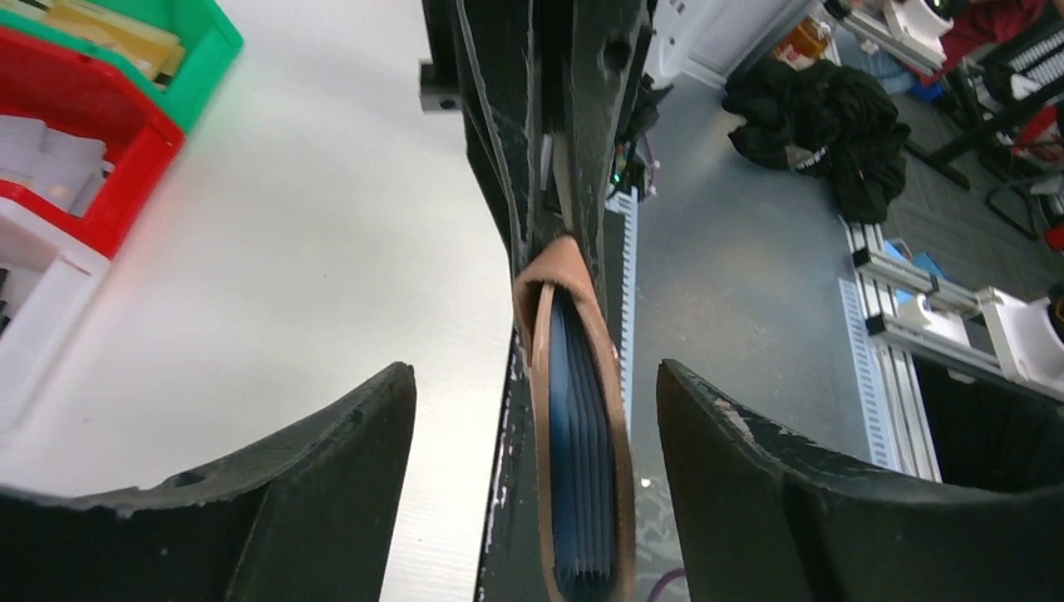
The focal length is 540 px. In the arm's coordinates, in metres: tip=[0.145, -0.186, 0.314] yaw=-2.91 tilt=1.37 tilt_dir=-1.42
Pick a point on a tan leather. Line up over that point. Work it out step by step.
Tan leather: pixel (556, 270)
Where the gripper would land: (533, 370)
Error right in the image ≈ -0.001 m
Error up in the image ≈ 0.020 m
Image right, in the arm's axes = (cos(yaw), sin(yaw)) = (cos(-2.91), sin(-2.91)) = (-0.973, -0.230)
Image up, in the arm's axes = (-sin(yaw), cos(yaw)) = (0.230, -0.973)
Move = error right · image right + error up · image up = -0.001 · (-0.973, -0.230) + 0.020 · (0.230, -0.973) = (0.006, -0.019) m
Target = tip + move = (0.145, -0.186) + (0.006, -0.019) = (0.151, -0.205) m
Length of the move = √(0.006² + (-0.019)²) = 0.01992 m
Already lined up (within 0.02 m)? 0.01992 < 0.02, so yes
